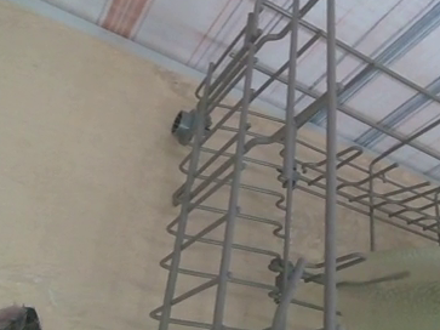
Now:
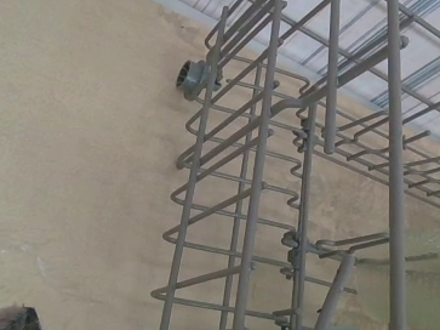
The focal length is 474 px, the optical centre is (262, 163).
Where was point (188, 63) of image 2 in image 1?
[181, 113]
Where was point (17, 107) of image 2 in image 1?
[31, 158]
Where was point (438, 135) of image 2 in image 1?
[421, 170]
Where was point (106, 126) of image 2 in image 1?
[108, 172]
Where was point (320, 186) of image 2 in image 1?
[306, 220]
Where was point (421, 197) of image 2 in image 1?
[401, 225]
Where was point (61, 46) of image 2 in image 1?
[69, 104]
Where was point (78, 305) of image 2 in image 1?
out of view
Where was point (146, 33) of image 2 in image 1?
[143, 89]
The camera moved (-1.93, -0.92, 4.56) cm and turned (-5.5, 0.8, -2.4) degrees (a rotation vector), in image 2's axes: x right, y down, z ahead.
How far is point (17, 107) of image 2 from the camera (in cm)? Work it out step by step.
In image 1: (31, 158)
Lens distortion: small
Without the rotation = (31, 158) rotated by (5.5, -0.8, 2.4) degrees = (23, 102)
Disparity in x = 23 - 17 = 6 px, too small to triangulate
Depth by eye ≈ 33.5 cm
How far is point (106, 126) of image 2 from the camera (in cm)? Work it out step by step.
In image 1: (108, 172)
Lens distortion: small
Without the rotation = (108, 172) rotated by (5.5, -0.8, 2.4) degrees = (101, 120)
Disparity in y = 120 - 126 = -6 px, too small to triangulate
Depth by eye ≈ 36.8 cm
